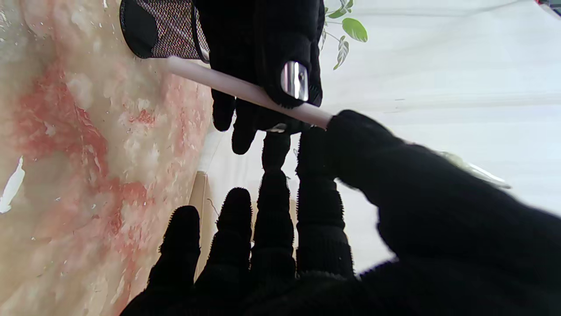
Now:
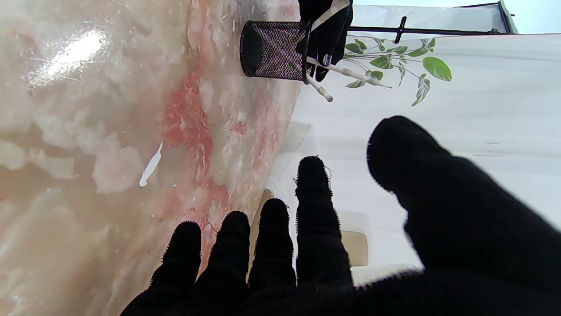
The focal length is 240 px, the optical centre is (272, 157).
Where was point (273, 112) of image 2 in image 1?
[190, 91]
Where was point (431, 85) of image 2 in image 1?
[350, 47]
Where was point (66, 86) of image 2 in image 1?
out of view
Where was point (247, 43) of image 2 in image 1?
[130, 19]
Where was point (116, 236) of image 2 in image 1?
out of view
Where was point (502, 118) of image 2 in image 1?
[411, 75]
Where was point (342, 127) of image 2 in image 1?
hidden
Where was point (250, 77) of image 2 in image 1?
[145, 59]
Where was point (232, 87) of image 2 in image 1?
[121, 74]
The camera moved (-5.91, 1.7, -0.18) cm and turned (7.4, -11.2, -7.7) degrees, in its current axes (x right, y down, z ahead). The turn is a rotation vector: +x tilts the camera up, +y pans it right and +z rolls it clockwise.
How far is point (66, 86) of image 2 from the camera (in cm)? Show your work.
In image 1: out of view, so can't triangulate
Depth ≈ 14.6 cm
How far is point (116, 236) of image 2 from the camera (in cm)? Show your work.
In image 1: out of view, so can't triangulate
Depth ≈ 20.7 cm
